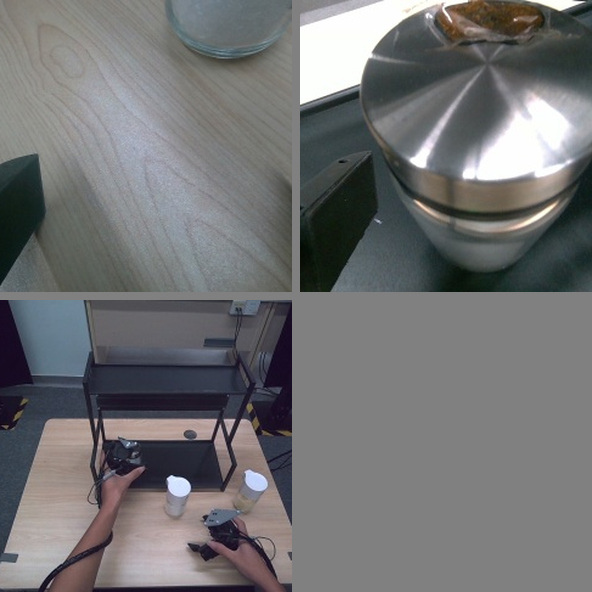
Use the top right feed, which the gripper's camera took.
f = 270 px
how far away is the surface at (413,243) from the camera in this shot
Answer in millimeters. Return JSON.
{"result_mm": 164}
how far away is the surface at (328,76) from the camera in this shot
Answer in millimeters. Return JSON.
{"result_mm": 246}
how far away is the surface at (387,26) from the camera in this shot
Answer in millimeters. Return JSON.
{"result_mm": 279}
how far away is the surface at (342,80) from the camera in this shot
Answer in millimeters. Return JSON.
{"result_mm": 241}
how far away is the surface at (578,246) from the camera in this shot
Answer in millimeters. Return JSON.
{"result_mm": 150}
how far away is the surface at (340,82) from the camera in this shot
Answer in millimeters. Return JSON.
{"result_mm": 240}
